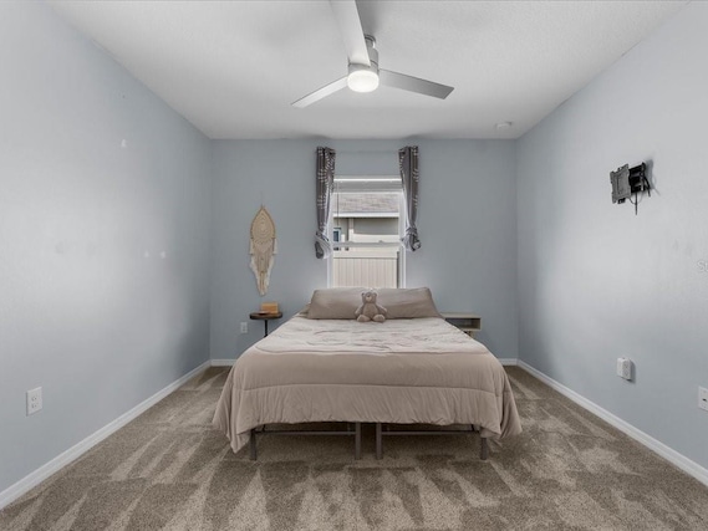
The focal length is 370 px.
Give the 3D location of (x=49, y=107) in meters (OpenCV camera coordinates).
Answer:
(-1.61, -0.83, 2.01)

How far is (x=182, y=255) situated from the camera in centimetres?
353

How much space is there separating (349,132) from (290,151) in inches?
27.9

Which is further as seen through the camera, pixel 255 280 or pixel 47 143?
pixel 255 280

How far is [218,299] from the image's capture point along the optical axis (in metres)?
4.17

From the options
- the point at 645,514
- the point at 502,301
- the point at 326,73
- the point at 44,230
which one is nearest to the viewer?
the point at 645,514

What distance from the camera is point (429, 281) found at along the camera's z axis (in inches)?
163

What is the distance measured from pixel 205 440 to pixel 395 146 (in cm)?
331

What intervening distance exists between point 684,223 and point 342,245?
9.85 feet

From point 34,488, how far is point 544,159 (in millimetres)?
4278

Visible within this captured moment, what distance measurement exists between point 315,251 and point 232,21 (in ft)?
7.76

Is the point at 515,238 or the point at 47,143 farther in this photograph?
the point at 515,238

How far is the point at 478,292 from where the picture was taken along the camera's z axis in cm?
410

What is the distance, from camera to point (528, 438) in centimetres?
230

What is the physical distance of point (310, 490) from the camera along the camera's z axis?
5.94 feet

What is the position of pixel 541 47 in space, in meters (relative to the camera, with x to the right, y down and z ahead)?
(1.20, -1.38, 2.35)

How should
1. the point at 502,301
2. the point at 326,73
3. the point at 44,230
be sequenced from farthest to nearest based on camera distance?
the point at 502,301 > the point at 326,73 > the point at 44,230

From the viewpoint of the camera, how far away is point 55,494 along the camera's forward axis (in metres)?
1.81

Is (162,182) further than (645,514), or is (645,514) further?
(162,182)

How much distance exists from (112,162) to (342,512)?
2.50 meters

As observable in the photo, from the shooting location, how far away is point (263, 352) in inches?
83.2

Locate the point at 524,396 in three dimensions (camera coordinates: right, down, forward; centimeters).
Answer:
(141, 108, 305)

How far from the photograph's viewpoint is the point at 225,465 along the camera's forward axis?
2042mm
